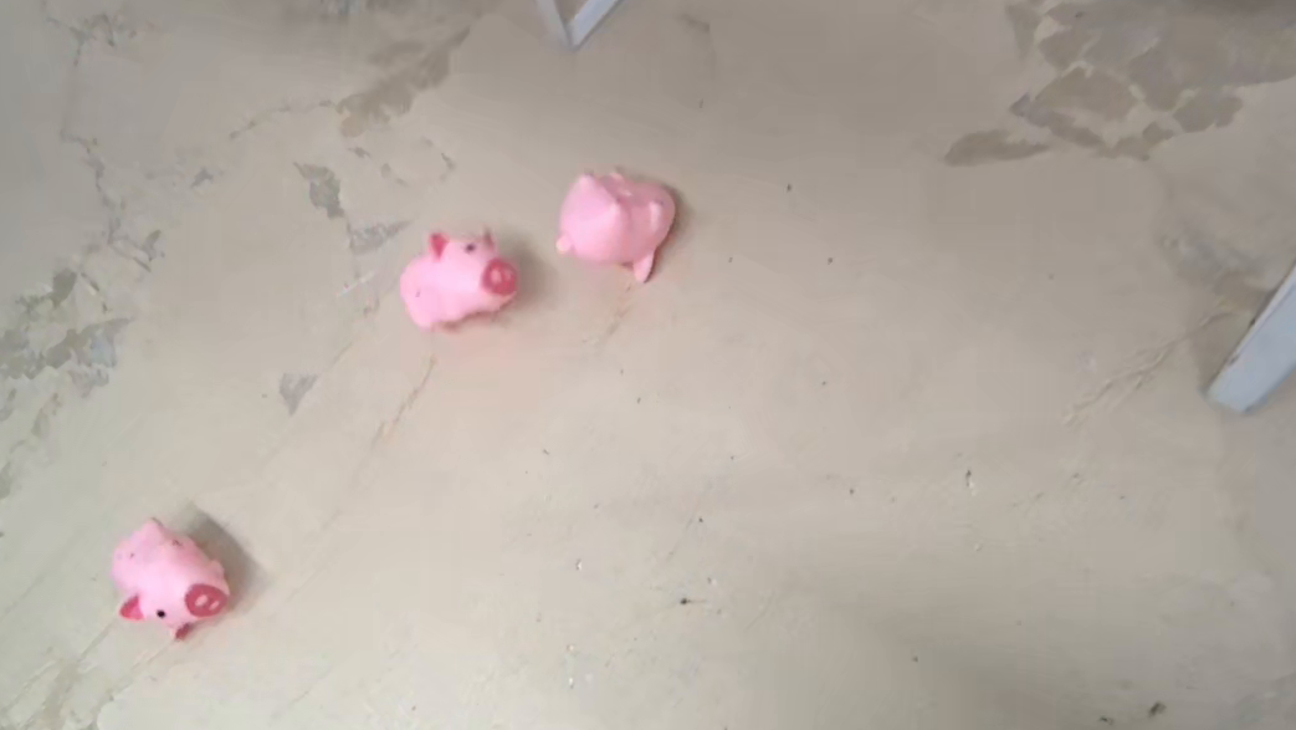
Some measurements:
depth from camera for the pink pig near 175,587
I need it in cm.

approximately 29.5cm

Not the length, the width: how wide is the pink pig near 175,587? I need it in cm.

approximately 3.9cm

